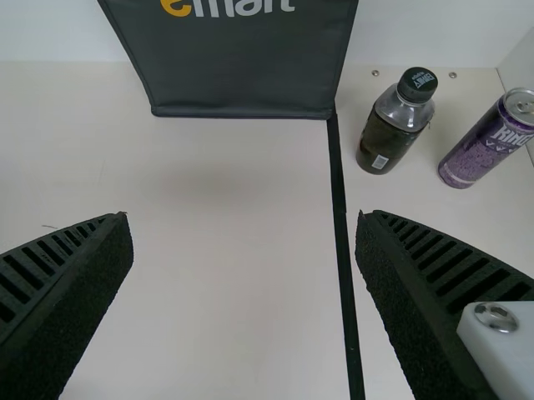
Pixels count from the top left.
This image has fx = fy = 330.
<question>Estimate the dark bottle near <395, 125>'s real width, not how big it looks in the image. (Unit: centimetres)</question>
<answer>6.8</answer>
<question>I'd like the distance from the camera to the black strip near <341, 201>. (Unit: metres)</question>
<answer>0.481</answer>
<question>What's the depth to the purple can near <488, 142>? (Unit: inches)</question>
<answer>15.6</answer>
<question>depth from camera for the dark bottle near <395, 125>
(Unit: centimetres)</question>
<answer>39.5</answer>
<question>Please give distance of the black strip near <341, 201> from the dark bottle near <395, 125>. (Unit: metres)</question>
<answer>0.134</answer>
